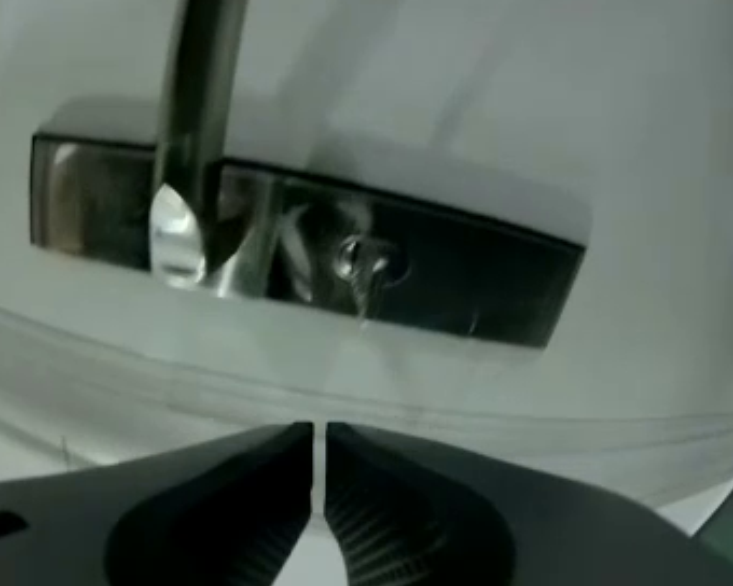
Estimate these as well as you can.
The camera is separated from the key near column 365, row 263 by sixteen centimetres.
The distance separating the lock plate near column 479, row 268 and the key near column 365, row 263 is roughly six centimetres.
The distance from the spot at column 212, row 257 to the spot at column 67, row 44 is sixteen centimetres.
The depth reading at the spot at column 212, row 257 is eleven centimetres.
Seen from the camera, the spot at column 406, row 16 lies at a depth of thirteen centimetres.
